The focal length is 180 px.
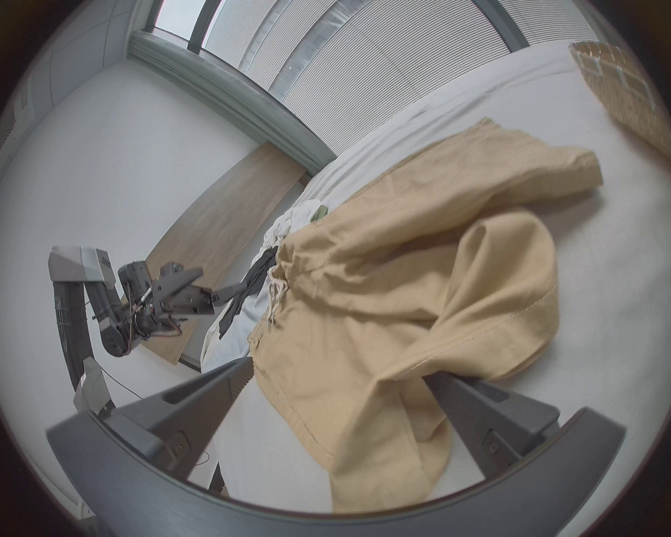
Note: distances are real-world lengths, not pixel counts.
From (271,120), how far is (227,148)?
1.201 feet

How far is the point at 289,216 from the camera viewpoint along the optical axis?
54.4cm

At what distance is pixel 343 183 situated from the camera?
1.727ft

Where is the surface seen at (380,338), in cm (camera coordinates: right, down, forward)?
(3.7, 5.6, 14.1)

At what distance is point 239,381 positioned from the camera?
74mm

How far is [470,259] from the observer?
3.46 inches

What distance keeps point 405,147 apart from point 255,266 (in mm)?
488

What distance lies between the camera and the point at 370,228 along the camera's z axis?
0.480 feet

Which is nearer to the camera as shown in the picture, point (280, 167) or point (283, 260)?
point (283, 260)

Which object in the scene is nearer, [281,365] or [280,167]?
[281,365]

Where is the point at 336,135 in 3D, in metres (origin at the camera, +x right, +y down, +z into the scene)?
(0.010, -0.923, 1.081)

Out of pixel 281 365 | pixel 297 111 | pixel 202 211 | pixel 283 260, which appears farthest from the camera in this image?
pixel 297 111

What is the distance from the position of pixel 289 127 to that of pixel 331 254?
1290mm

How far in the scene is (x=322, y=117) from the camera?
3.289 feet

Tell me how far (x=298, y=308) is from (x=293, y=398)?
0.436 feet

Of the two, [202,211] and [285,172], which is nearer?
[202,211]

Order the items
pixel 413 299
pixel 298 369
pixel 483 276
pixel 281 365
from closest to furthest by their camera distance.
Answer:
1. pixel 483 276
2. pixel 413 299
3. pixel 298 369
4. pixel 281 365

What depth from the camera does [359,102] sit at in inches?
33.62

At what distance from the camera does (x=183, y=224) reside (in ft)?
2.487

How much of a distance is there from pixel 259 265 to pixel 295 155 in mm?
1113

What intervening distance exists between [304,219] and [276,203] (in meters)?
0.730

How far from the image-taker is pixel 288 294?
31.4 centimetres

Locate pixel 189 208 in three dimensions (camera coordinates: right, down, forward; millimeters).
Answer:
(-790, -331, 787)
